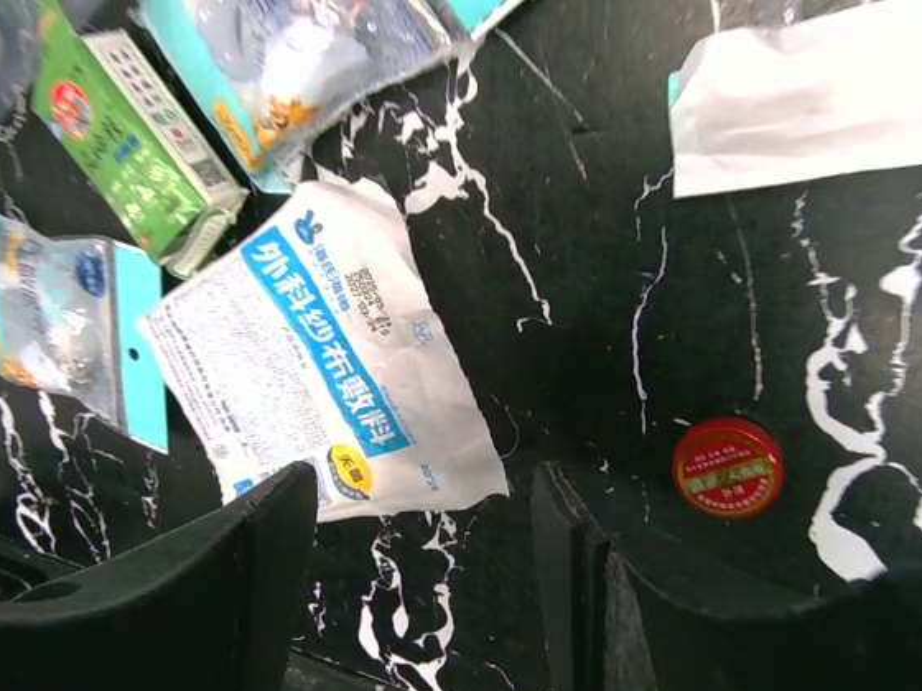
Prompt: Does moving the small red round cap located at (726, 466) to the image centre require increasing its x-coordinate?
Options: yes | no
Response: no

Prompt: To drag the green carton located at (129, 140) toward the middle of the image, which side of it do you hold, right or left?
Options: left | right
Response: right

